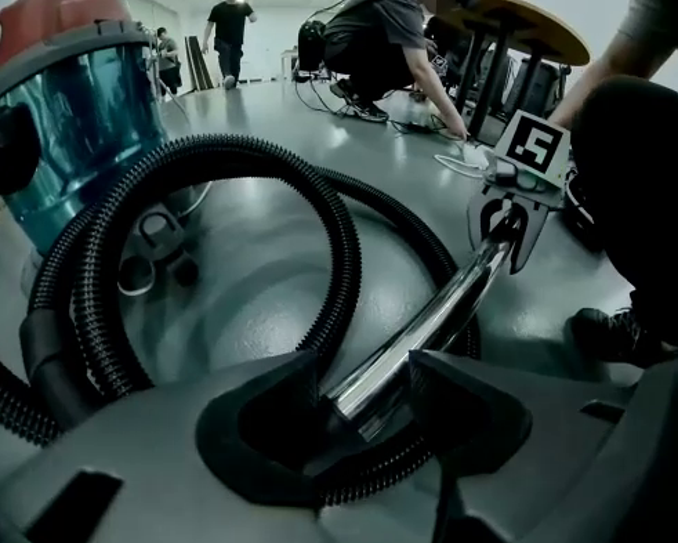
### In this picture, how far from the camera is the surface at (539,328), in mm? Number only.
254

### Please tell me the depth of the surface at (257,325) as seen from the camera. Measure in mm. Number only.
259

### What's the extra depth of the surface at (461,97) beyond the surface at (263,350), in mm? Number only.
811

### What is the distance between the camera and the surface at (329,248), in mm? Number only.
347

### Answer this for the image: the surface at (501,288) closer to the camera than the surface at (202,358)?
no

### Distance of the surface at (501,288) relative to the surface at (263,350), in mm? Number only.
387

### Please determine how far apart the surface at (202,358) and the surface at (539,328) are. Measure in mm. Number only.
492

